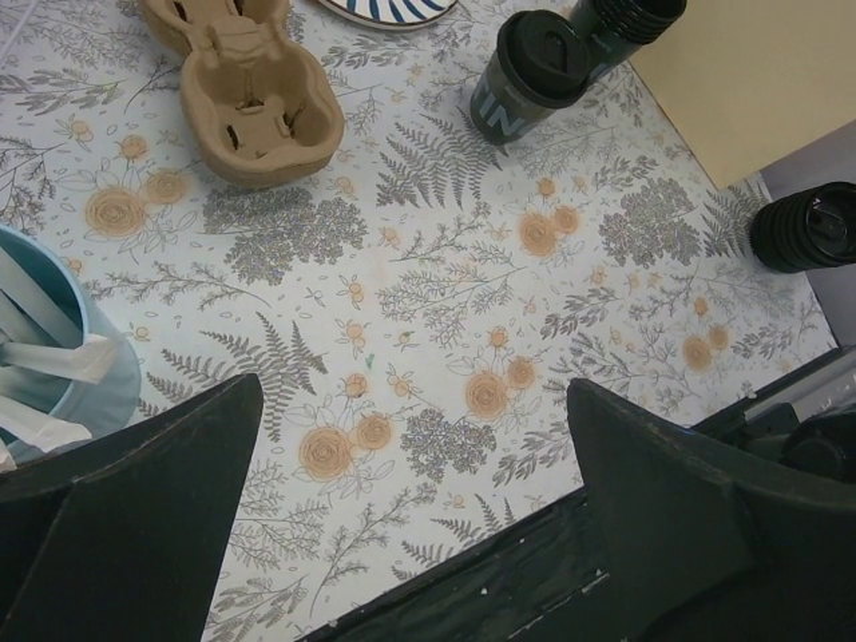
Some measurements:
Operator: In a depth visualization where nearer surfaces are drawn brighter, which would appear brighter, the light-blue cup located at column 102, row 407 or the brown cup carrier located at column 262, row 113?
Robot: the light-blue cup
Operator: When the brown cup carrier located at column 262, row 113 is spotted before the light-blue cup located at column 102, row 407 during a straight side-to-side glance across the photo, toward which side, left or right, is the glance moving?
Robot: left
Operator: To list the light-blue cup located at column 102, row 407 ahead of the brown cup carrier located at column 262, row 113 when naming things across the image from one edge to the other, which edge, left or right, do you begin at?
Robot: left
